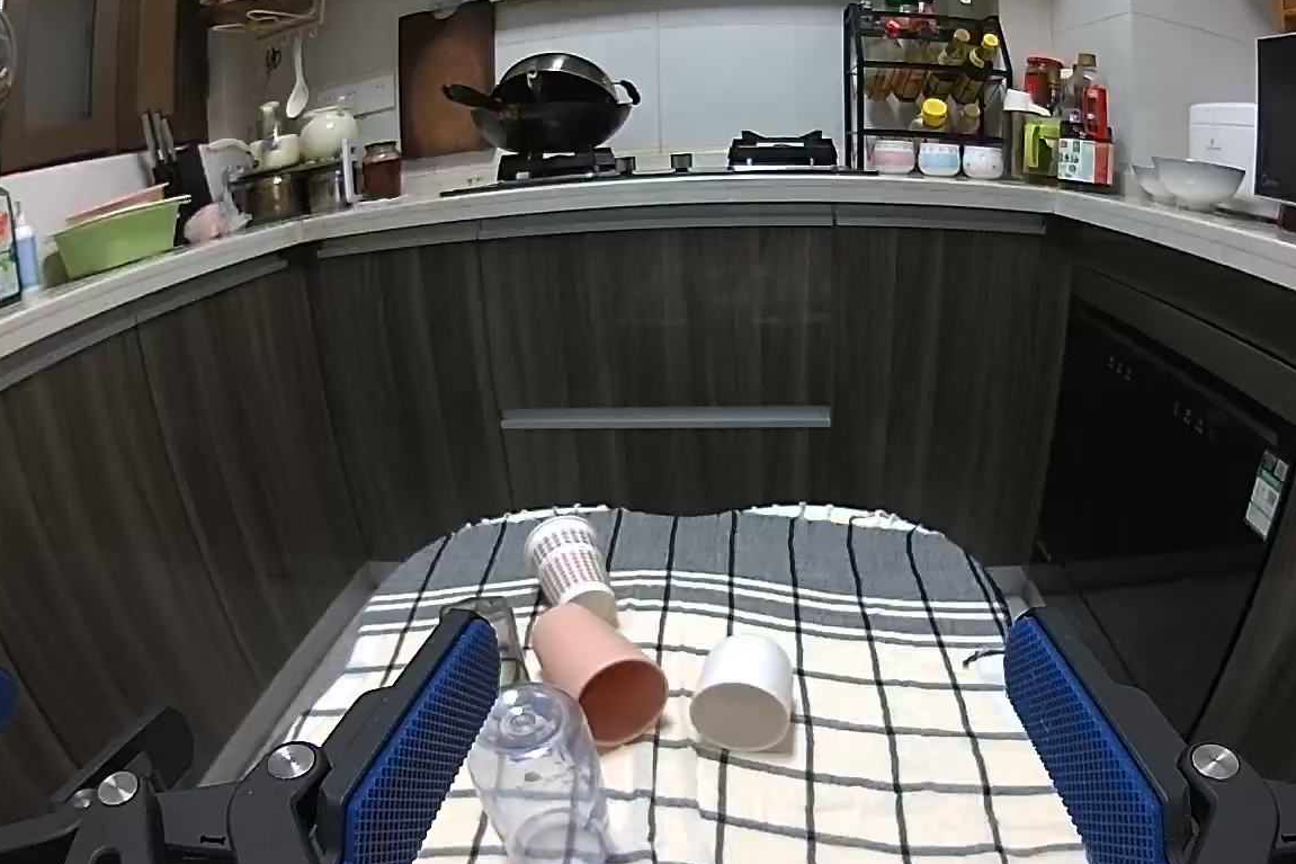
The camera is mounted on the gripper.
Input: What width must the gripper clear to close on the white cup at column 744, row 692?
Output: Approx. 0.066 m.
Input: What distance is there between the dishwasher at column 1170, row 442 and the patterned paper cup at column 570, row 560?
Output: Approx. 0.726 m.
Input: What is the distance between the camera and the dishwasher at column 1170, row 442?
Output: Approx. 0.772 m.
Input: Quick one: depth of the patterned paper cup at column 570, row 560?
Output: Approx. 0.581 m.
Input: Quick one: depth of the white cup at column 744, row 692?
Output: Approx. 0.432 m.
